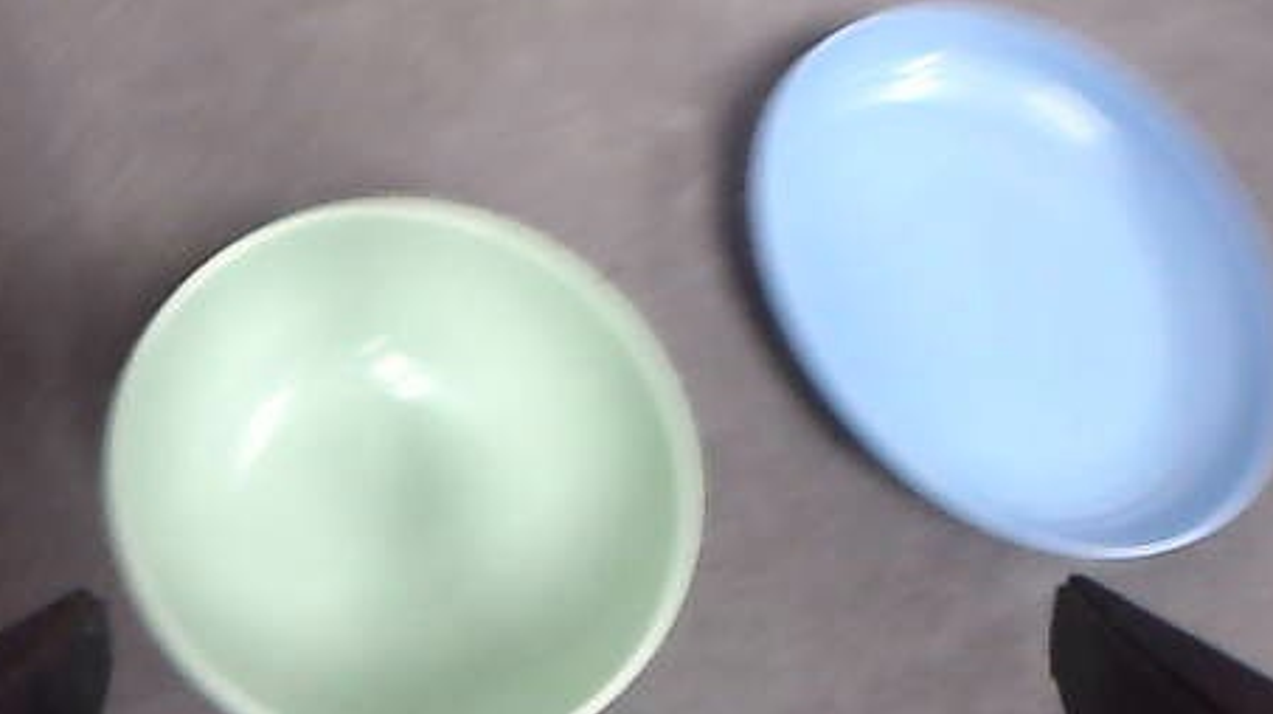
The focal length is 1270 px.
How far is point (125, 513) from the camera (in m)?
0.271
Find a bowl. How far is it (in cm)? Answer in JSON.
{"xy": [403, 484], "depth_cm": 34.3}
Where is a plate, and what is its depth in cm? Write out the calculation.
Location: (1021, 282)
Endpoints: (784, 71), (1257, 492)
Span in the image = √((1257 − 784)² + (492 − 71)²) = 633 px
Real span ≈ 20.3 cm
Depth = focal length × real span ÷ span in the image = 1270 × 20.3 ÷ 633 = 40.7 cm
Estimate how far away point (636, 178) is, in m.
0.414
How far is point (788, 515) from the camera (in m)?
0.381
